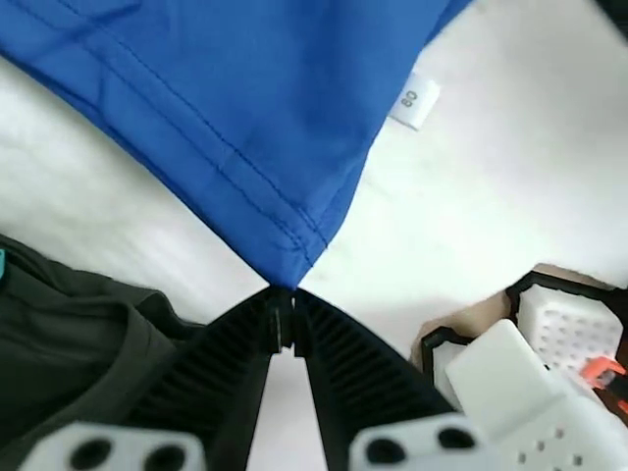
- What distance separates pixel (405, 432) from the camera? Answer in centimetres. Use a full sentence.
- Pixel (405, 432) is at a depth of 8 cm.
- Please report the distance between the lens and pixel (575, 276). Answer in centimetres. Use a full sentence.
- The camera sees pixel (575, 276) at a depth of 23 cm.
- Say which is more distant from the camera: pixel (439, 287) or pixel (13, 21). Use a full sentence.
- In terms of distance to the camera, between pixel (439, 287) and pixel (13, 21) the larger belongs to pixel (439, 287).
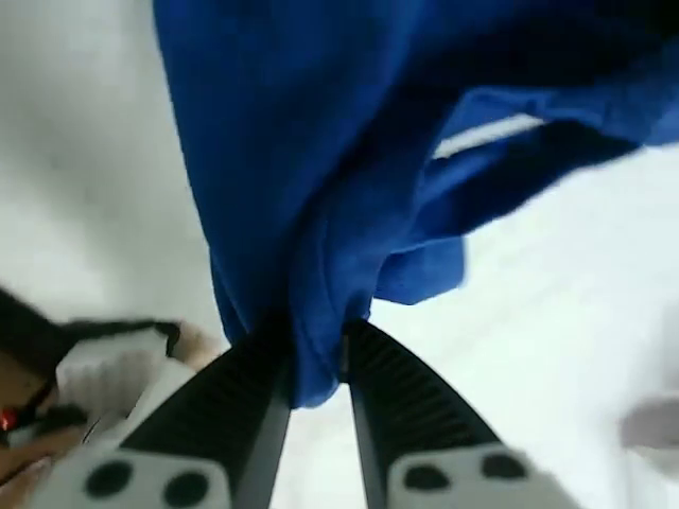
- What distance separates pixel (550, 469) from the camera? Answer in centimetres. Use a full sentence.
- Pixel (550, 469) is at a depth of 26 cm.
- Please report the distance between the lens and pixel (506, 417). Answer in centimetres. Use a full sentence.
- The camera sees pixel (506, 417) at a depth of 25 cm.
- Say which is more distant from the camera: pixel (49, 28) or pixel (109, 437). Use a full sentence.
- In terms of distance to the camera, between pixel (49, 28) and pixel (109, 437) the larger belongs to pixel (109, 437).
